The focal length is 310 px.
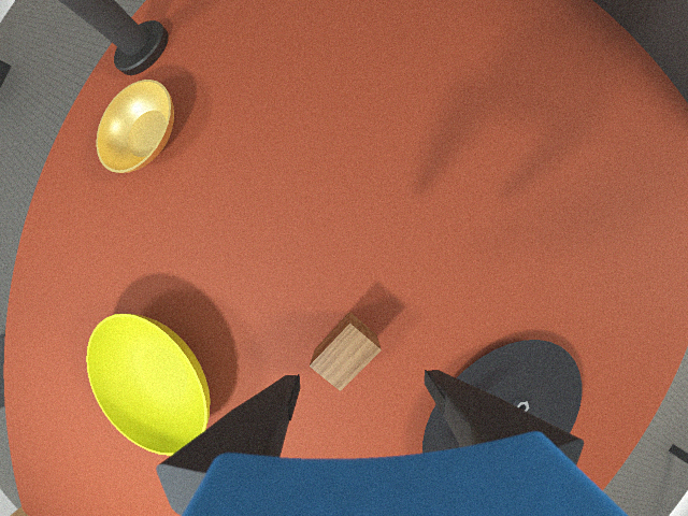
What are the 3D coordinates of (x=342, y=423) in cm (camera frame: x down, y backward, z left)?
(19.3, -32.8, 0.2)

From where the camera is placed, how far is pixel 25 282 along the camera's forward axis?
0.332 meters

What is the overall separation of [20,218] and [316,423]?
80.67 inches

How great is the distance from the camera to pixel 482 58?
12.26 inches

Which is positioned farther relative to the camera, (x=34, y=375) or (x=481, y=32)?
(x=34, y=375)

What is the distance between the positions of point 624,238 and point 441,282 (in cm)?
29.9

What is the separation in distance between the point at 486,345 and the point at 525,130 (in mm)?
263

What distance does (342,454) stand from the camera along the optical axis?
0.330 m

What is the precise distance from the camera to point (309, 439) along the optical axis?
33.0cm

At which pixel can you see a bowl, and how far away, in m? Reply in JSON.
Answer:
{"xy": [147, 383], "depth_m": 0.327}

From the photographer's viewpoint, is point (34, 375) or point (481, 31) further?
point (34, 375)

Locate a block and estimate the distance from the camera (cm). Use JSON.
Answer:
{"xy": [345, 352], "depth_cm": 27.3}

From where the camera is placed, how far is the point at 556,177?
1.033 feet

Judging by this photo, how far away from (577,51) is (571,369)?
18.38 inches

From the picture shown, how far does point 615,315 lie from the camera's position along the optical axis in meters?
0.319

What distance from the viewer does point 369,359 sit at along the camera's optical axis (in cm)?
27.3

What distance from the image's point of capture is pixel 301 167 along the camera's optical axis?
320mm

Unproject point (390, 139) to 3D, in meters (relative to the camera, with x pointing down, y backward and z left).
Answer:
(-0.128, -0.317, -0.051)

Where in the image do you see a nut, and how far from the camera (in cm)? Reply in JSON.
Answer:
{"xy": [522, 403], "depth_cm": 31.0}

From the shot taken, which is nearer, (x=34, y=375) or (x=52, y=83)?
(x=34, y=375)
